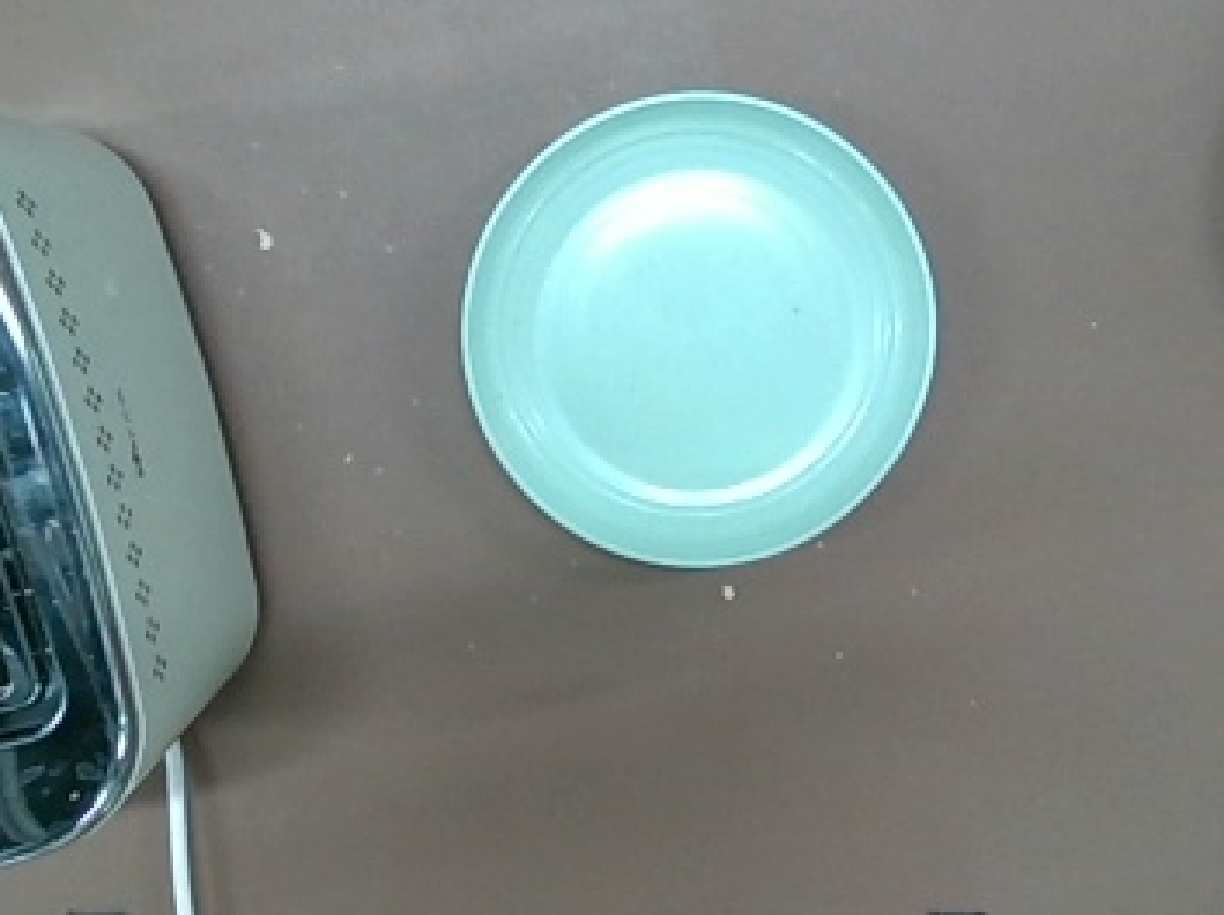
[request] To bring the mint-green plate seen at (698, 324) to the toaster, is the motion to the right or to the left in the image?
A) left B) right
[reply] A) left
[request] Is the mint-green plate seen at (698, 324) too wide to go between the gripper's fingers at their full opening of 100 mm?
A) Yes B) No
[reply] A) Yes
